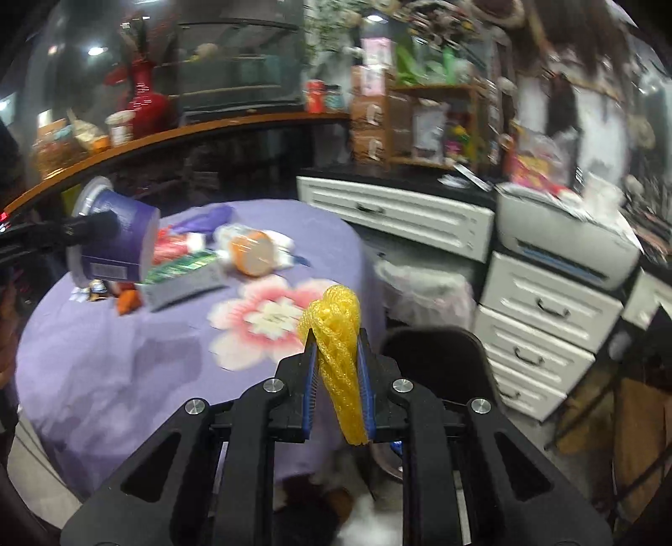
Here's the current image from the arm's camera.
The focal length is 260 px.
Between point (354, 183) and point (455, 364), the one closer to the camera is point (455, 364).
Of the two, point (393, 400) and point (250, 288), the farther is point (250, 288).
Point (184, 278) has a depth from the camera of 28.6 cm.
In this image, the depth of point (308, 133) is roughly 142.7 cm.
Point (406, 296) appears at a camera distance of 81.3 cm.
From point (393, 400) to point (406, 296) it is 77.0 cm.
